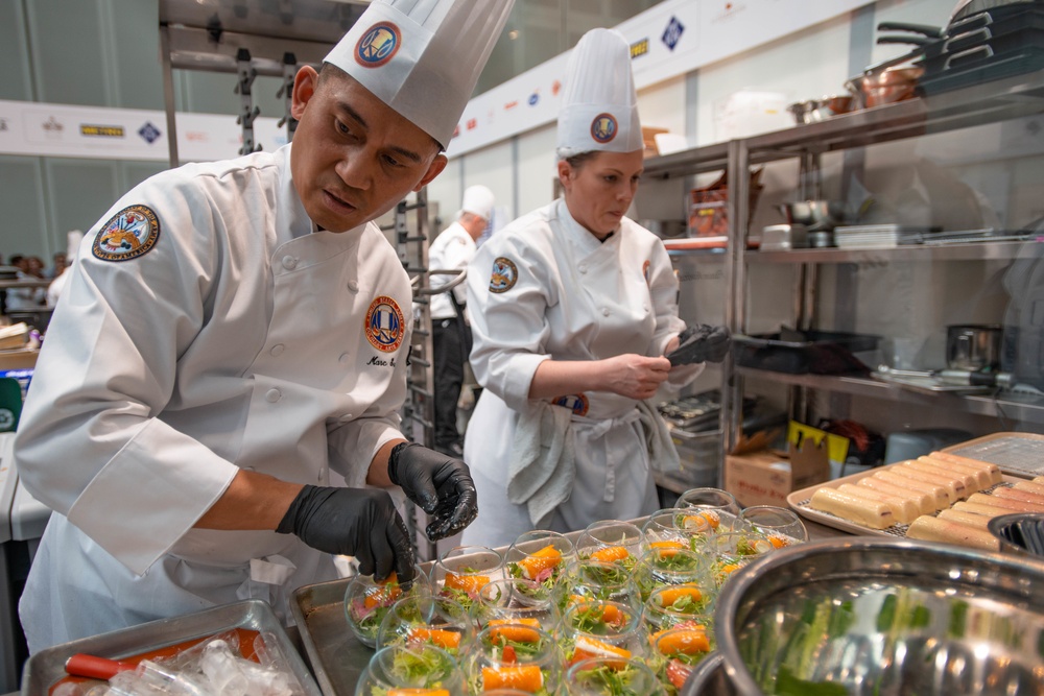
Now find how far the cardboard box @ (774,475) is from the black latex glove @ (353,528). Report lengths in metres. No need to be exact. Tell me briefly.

Roughly 2.0 metres.

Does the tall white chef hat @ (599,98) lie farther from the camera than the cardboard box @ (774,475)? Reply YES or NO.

NO

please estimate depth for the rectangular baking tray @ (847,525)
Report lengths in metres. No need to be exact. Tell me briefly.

It's roughly 1.4 metres from the lens.

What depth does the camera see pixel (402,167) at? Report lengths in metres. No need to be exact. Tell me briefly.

The camera is 1.2 metres from pixel (402,167).

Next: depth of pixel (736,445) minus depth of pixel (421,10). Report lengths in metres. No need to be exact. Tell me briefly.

It's 1.8 metres deeper.

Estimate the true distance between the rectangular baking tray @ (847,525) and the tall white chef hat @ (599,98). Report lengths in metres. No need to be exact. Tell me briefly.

Roughly 1.1 metres.

